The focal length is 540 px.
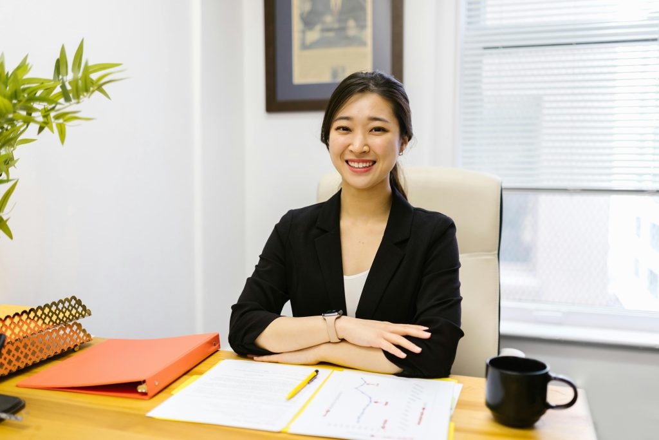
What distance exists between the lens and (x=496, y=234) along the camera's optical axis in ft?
5.17

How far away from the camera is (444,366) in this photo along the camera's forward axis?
99cm

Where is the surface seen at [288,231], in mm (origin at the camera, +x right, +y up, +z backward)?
(-104, -30, -1383)

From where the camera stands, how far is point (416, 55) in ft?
7.20

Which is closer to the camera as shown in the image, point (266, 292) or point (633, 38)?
point (266, 292)

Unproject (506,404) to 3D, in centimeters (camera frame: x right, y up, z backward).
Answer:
(25, -26, -75)

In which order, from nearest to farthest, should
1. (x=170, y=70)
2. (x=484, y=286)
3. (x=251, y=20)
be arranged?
(x=484, y=286) → (x=170, y=70) → (x=251, y=20)

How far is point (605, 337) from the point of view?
2.02m

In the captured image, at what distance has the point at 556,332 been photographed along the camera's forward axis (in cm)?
207

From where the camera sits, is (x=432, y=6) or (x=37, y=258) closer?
(x=37, y=258)

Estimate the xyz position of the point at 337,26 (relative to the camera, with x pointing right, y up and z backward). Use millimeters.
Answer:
(33, 797, -2234)

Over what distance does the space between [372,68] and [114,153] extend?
3.64ft

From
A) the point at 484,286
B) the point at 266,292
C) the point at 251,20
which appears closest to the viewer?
the point at 266,292

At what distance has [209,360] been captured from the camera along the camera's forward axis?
104 centimetres

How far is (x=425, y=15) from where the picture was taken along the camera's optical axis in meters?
2.16

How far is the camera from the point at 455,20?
220 cm

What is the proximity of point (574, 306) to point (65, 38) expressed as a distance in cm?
204

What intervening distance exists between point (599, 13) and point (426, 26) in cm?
66

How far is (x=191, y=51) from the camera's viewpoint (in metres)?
2.02

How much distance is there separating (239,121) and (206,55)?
14.7 inches

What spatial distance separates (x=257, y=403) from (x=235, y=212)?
1.60 meters

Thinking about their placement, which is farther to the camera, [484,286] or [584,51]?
[584,51]

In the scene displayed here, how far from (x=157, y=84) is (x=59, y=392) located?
119cm
